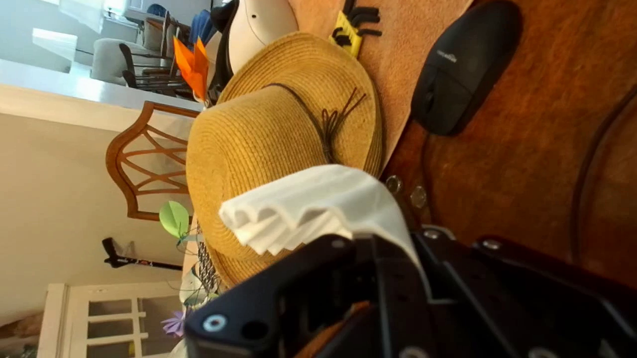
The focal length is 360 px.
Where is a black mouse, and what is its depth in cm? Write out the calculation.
Location: (465, 70)
Edge pixels: (434, 43), (495, 83)
Span in the image = √((495 − 434)² + (83 − 43)²) = 73 px
Actual span ≈ 5.5 cm
Distance = focal length × actual span / span in the image = 360 × 5.5 / 73 = 27.1 cm
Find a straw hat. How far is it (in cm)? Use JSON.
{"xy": [259, 144], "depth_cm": 32.9}
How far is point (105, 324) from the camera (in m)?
1.880
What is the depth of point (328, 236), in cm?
12.2
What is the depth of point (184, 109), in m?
1.248
